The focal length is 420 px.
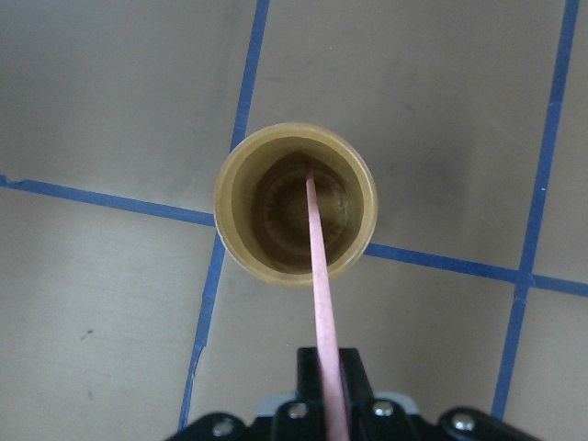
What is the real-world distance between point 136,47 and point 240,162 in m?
0.202

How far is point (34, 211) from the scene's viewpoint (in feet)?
1.169

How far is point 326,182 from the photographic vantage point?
32.4 centimetres

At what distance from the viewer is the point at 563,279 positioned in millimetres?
325

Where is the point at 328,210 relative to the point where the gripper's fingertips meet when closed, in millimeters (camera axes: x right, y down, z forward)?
(11, -65, 165)

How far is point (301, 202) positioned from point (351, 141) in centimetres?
6.3

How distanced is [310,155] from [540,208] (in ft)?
0.621

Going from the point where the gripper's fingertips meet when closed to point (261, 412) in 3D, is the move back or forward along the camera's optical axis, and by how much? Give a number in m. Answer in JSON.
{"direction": "back", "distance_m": 0.040}

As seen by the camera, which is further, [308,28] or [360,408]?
[308,28]

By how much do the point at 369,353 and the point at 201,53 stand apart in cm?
27.7

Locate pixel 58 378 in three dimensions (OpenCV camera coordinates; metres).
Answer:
(-0.202, 0.135, 0.354)

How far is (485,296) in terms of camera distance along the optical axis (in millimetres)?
329

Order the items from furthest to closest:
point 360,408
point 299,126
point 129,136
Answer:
point 129,136, point 299,126, point 360,408

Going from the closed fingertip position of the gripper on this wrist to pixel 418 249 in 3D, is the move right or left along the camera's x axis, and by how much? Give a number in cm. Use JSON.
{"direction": "right", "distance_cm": 8.3}

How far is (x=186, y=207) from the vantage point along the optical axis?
0.347m

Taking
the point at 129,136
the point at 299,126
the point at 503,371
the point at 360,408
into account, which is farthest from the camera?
the point at 129,136

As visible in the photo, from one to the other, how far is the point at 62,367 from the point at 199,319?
125 mm

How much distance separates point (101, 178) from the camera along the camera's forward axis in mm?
352

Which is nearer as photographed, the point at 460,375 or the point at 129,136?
the point at 460,375

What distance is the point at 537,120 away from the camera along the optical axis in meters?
0.327

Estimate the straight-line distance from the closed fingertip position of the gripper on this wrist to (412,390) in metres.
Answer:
0.204

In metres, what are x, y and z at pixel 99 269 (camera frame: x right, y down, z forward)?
(-0.165, 0.043, 0.352)

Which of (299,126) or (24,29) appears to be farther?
(24,29)

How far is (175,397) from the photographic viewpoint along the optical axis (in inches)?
13.63

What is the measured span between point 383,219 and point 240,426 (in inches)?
9.80

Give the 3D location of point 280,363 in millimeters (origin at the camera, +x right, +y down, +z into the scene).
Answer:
(-15, 117, 340)

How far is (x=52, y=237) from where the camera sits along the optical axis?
0.355 meters
